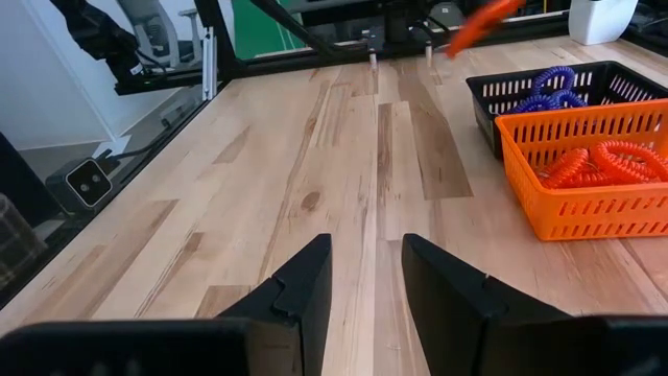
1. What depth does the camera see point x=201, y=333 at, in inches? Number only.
1.4
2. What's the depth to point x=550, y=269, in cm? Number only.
23.1
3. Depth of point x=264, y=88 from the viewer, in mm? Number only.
637
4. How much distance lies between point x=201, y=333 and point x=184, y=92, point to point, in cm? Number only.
91.8
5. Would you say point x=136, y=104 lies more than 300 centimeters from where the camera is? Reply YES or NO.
NO
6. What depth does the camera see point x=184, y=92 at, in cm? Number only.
83.7
